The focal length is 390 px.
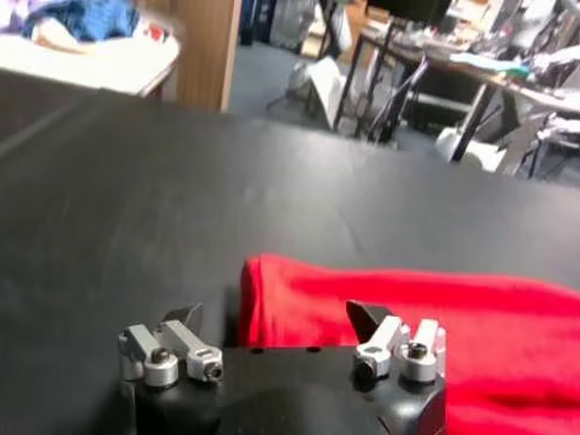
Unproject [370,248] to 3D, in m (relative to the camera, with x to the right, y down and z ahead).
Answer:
(0.073, 0.029, 0.362)

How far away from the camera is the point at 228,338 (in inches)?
9.29

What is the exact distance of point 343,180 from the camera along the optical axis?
0.471 meters

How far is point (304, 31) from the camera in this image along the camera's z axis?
17.906 feet

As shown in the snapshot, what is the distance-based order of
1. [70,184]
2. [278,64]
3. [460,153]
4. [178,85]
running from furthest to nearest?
[278,64] → [460,153] → [178,85] → [70,184]

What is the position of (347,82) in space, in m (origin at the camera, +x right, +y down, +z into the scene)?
(0.458, -1.082, 3.147)

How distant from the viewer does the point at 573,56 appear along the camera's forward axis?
2.286m

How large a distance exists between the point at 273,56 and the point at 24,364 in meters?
5.393

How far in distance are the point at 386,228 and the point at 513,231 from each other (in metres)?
0.176

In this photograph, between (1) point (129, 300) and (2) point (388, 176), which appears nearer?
(1) point (129, 300)

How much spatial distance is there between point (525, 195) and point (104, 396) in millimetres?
590

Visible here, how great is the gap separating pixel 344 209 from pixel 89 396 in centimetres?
29.1

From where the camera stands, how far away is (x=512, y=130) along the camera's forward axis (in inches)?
108.90

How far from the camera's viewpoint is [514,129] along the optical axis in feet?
9.031

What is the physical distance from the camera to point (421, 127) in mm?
3801

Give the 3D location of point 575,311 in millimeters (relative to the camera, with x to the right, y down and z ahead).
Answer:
(216, 71, 308)

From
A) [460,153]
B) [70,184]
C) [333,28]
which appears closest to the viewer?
[70,184]

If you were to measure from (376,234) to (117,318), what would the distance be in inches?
9.84

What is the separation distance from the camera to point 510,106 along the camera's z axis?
9.061 ft

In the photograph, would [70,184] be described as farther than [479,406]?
Yes

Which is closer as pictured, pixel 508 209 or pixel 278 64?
pixel 508 209

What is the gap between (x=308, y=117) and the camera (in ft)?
10.744

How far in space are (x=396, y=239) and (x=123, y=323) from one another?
26.5cm
